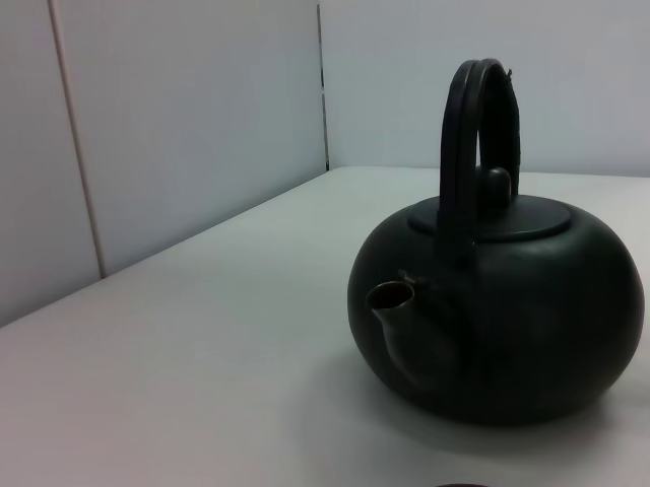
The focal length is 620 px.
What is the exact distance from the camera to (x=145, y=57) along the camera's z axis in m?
0.52

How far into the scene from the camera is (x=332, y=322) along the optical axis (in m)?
0.39

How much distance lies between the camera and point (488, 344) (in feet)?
0.80

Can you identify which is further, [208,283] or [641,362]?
[208,283]

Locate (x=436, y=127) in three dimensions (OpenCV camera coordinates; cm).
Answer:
(14.4, -14.5, 75.7)

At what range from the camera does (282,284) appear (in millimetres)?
456

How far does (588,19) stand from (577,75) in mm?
57

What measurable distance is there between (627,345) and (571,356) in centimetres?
3.3

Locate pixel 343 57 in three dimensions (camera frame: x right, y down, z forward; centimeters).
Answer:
(3.2, -23.6, 77.6)

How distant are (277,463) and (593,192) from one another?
19.03 inches

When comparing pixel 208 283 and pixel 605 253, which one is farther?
pixel 208 283

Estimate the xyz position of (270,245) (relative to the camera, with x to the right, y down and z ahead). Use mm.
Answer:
(-42, -1, 545)

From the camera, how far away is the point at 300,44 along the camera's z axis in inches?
28.90

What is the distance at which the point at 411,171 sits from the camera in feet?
2.53

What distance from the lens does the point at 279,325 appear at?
0.39m

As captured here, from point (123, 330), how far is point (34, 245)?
0.327 feet

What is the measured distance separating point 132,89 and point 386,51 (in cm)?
35.4

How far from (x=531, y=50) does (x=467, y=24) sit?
7.6 cm

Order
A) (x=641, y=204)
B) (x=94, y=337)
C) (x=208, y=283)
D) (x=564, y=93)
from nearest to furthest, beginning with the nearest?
(x=94, y=337)
(x=208, y=283)
(x=641, y=204)
(x=564, y=93)

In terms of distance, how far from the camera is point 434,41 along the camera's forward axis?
28.40 inches

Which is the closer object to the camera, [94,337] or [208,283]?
[94,337]

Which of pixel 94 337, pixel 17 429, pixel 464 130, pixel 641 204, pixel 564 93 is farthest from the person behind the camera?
pixel 564 93

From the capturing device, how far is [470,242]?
25.0 centimetres
